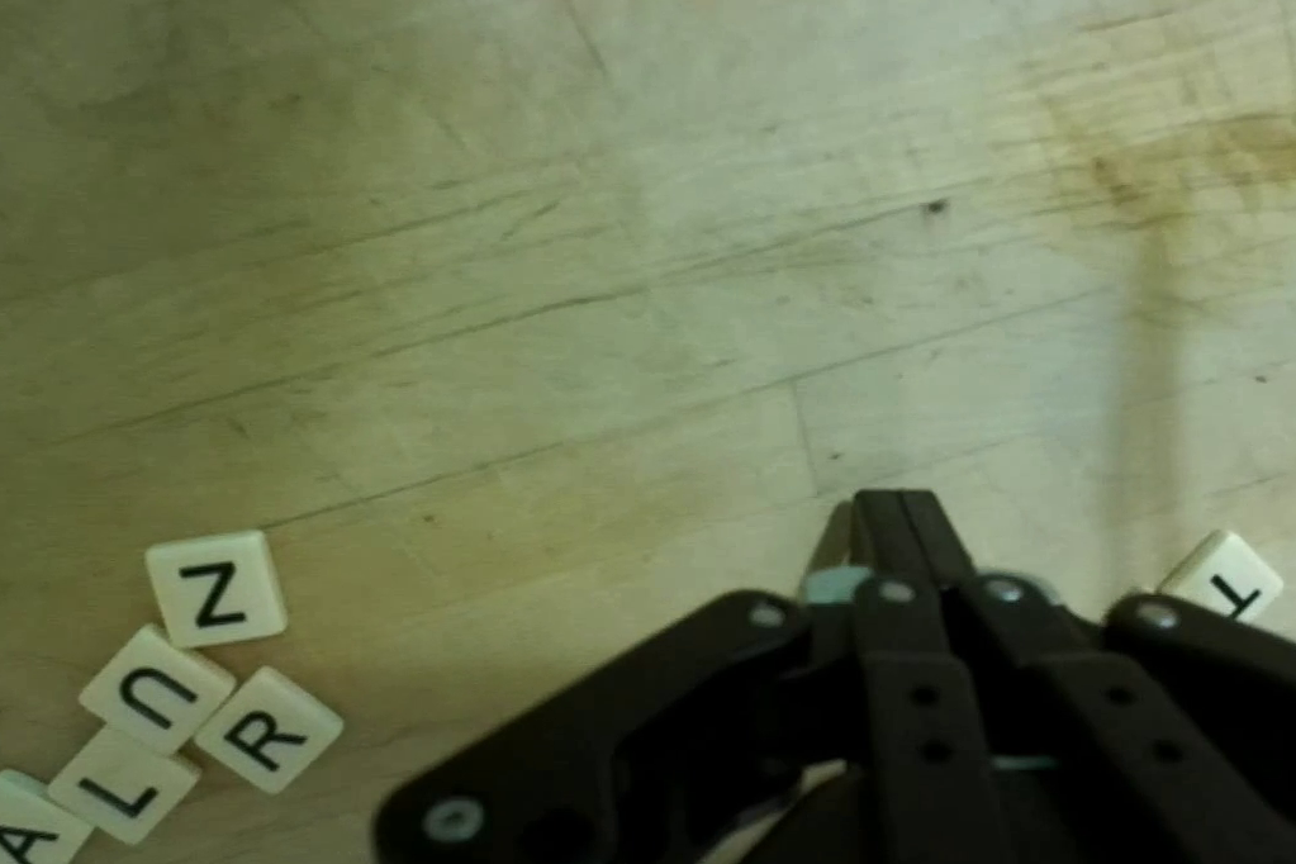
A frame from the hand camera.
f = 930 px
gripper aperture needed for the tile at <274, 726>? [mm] 18 mm
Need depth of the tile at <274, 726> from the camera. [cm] 16.7 cm
